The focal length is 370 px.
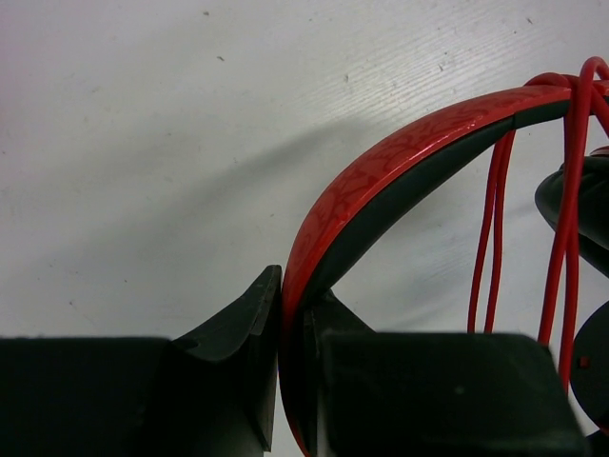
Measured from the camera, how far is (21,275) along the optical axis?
0.282 m

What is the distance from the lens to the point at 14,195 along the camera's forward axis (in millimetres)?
266

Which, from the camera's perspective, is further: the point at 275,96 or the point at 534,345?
the point at 275,96

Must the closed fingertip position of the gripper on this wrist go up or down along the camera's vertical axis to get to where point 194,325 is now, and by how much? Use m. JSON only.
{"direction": "down", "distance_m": 0.058}

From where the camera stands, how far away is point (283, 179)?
274 millimetres

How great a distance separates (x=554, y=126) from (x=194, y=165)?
0.269 m

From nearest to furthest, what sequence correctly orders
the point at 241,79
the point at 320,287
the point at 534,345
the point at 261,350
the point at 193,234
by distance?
the point at 534,345 < the point at 261,350 < the point at 320,287 < the point at 241,79 < the point at 193,234

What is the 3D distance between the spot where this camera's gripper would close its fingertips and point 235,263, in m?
0.149

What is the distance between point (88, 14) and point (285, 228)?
0.193 m

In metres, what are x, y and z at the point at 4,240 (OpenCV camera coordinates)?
(-0.226, 0.005, 0.274)

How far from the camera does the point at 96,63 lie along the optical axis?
24.6 cm

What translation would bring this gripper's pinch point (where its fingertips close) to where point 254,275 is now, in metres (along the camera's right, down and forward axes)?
(-0.035, 0.017, 0.144)

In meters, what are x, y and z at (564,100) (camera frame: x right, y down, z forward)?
(0.066, -0.034, 0.093)

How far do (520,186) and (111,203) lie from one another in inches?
12.22

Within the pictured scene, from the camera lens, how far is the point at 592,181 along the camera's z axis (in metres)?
0.119

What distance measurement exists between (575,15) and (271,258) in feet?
0.906

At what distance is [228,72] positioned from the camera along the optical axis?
0.829 feet

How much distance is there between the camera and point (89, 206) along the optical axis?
27.1 centimetres

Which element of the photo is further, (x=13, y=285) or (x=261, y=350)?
(x=13, y=285)

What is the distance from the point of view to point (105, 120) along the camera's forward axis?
0.840ft

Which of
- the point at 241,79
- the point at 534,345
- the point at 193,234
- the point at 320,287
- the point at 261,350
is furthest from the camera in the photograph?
the point at 193,234

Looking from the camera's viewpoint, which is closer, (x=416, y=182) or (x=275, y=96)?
(x=416, y=182)

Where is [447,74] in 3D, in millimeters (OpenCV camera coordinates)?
(100, -113, 262)

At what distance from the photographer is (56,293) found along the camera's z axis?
11.33 inches

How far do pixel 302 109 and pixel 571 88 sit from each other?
0.189 meters

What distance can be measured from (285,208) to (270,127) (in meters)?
0.060

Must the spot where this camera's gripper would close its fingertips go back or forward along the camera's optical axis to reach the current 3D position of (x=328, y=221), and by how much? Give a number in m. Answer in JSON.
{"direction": "back", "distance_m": 0.051}
